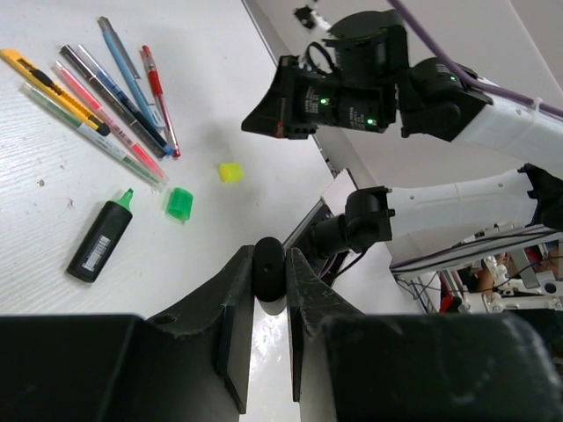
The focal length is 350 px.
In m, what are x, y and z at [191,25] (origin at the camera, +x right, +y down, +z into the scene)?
(-0.146, -0.301, 0.538)

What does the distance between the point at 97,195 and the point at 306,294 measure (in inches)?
11.74

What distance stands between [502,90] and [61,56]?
45.5 centimetres

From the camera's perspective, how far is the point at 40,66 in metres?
0.32

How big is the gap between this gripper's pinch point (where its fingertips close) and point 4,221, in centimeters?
23.3

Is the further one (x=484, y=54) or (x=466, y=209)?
(x=484, y=54)

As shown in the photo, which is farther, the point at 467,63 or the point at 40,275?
the point at 467,63

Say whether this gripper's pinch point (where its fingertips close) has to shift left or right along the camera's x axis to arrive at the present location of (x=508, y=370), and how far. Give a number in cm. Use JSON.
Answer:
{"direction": "right", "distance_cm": 2.6}

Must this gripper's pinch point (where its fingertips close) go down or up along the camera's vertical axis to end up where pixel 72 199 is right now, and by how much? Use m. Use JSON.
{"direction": "up", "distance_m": 0.031}

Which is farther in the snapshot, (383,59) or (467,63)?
(467,63)

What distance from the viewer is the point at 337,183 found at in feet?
2.61

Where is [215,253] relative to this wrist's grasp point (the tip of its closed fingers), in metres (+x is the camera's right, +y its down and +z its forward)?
(-0.078, 0.030, 0.275)

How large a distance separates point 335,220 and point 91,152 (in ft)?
1.24

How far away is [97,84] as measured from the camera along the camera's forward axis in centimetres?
35.8

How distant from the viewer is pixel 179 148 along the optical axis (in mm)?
430

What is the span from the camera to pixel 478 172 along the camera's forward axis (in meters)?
0.78

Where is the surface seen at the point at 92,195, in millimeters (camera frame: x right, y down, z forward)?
(-179, -19, 321)

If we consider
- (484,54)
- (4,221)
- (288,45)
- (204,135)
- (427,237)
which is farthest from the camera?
(427,237)

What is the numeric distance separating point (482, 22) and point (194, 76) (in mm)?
584

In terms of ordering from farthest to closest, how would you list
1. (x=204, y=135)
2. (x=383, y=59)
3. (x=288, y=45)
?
(x=288, y=45) > (x=204, y=135) > (x=383, y=59)

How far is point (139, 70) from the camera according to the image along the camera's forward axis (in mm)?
417

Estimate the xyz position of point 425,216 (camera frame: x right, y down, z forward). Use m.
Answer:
(0.208, 0.001, 0.505)

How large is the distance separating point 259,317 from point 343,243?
0.666 feet

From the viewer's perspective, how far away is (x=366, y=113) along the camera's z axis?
14.85 inches

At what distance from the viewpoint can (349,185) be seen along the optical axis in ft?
2.79

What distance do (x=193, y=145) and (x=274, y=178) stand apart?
0.17 metres

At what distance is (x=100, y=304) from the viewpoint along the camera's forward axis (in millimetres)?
295
